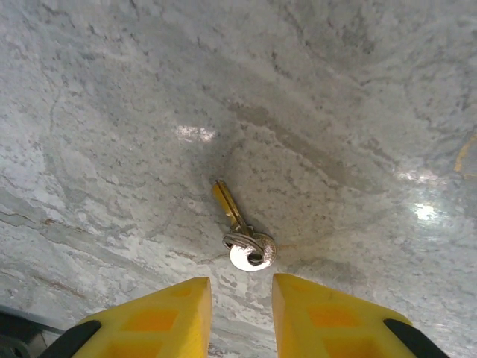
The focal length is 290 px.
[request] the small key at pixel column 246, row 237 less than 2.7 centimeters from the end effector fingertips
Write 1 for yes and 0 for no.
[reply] 1
